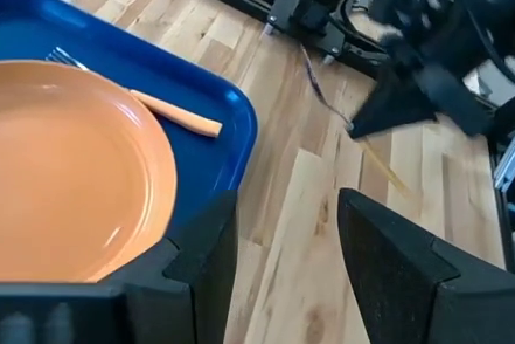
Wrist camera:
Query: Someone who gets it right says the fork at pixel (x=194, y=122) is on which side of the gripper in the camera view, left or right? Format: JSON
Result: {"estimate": "left"}
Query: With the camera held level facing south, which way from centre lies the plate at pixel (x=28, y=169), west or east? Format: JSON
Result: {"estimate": "east"}
